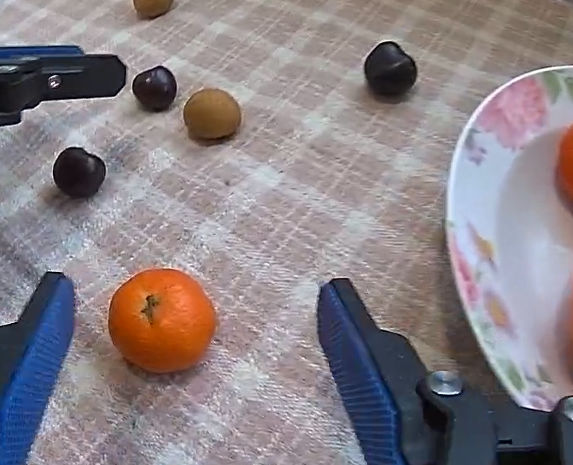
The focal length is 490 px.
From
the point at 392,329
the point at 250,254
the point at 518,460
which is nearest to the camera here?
the point at 518,460

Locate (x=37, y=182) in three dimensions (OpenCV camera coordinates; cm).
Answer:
(-12.6, -2.4, 22.7)

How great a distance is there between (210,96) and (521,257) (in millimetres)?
159

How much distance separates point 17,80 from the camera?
132mm

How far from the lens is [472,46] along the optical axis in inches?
10.29

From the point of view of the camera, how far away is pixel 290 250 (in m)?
0.199

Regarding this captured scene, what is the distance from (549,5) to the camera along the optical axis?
0.282 metres

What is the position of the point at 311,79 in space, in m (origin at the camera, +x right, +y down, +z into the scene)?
(0.015, -0.081, 0.255)

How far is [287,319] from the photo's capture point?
0.183 metres

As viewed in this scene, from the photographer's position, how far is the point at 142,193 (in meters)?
0.220

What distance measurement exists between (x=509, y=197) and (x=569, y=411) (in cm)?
12.6

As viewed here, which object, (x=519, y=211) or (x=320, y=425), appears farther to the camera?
(x=519, y=211)

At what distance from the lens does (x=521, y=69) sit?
0.249m

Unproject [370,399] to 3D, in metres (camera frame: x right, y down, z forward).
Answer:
(0.017, 0.032, 0.090)

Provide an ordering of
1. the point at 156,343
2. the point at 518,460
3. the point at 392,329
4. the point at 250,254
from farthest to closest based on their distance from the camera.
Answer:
the point at 250,254 → the point at 392,329 → the point at 156,343 → the point at 518,460

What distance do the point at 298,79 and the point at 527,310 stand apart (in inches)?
6.51

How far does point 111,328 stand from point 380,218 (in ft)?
0.381

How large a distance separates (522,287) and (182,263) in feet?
0.445

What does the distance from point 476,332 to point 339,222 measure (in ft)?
0.268

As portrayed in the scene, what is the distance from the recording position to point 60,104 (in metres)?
0.256

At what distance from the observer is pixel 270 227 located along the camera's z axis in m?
0.205

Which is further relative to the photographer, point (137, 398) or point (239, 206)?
point (239, 206)

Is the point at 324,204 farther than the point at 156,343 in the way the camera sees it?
Yes
